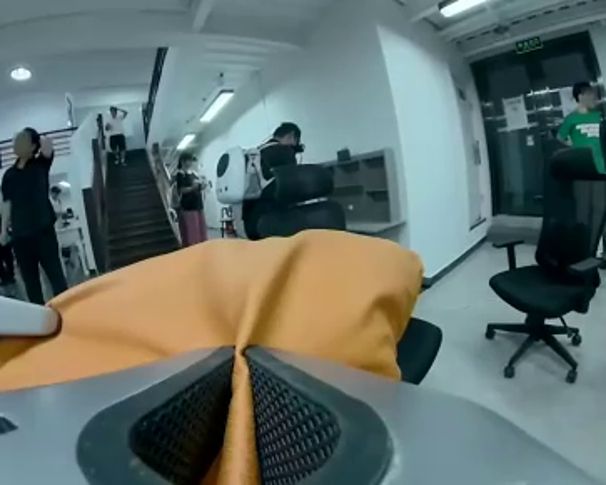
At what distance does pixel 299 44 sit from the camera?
233.8 centimetres

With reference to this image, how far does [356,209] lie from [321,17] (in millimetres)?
1988

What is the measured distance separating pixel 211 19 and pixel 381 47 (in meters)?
1.539

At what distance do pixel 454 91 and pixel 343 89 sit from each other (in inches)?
61.31

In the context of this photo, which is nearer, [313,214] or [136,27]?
[313,214]

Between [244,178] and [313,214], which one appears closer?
[313,214]

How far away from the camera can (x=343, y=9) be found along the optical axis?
1892 mm

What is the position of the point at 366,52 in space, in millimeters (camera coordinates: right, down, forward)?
(626, -1608, 1908)

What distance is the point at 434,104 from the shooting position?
2311 mm

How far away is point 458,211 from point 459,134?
0.877m

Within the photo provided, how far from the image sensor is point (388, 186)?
2.049 meters

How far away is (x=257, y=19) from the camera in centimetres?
198.0

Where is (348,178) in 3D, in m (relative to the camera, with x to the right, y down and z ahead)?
(0.436, -0.598, 2.388)

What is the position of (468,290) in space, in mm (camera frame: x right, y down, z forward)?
(1575, 452, 2306)

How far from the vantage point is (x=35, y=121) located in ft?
13.669

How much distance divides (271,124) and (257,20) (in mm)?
1366

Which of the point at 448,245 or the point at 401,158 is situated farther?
the point at 448,245

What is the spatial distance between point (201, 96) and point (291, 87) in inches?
67.91

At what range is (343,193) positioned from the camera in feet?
8.166

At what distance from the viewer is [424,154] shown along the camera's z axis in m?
2.191

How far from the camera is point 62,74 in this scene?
3724 mm
